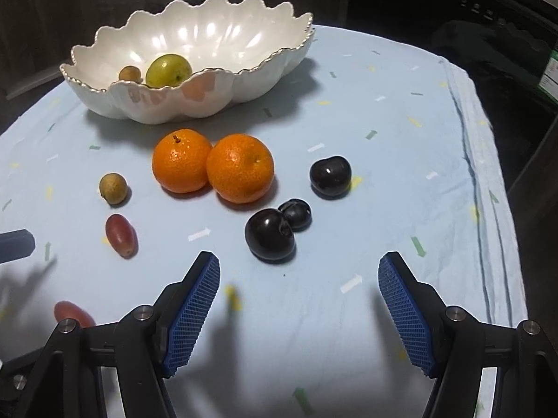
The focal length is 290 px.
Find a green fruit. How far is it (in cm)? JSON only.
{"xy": [169, 70], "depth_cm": 23.1}
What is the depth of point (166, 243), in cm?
16.2
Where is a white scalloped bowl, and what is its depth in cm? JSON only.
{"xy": [239, 49], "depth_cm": 34.8}
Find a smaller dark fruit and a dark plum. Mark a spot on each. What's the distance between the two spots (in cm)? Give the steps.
Smaller dark fruit: pixel (295, 211), depth ≈ 17.0 cm
Dark plum: pixel (329, 175), depth ≈ 18.4 cm
Difference in the image plane ≈ 3.1 cm
Depth difference = 18.4 - 17.0 = 1.4 cm
Straight-line distance = sqrt(difference in the image plane^2 + depth difference^2) = sqrt(3.1^2 + 1.4^2) = 3.4 cm
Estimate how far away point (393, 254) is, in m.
0.112
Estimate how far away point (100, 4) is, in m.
0.445
